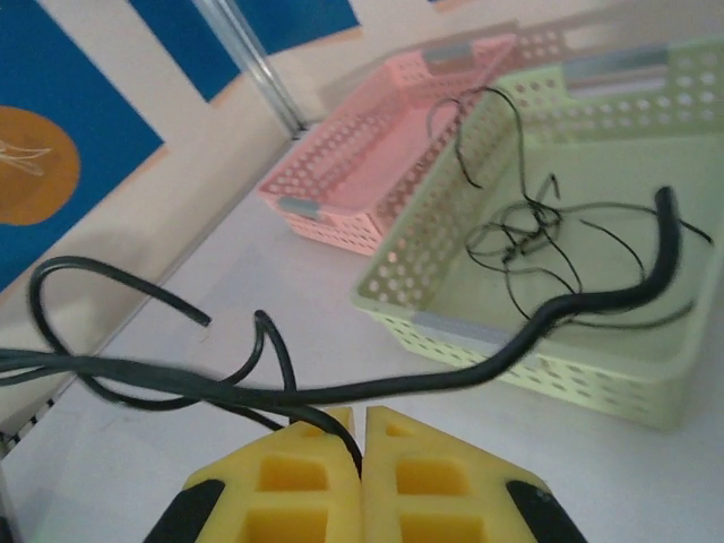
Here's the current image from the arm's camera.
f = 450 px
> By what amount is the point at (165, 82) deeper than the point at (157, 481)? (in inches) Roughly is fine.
13 in.
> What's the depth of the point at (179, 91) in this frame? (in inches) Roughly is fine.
30 in.
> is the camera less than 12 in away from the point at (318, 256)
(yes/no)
No.
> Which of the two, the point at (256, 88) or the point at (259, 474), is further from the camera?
The point at (256, 88).
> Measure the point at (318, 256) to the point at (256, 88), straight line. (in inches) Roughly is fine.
19 in.
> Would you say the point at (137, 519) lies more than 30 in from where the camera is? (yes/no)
No.
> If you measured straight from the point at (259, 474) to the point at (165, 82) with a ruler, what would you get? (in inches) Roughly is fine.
32 in.
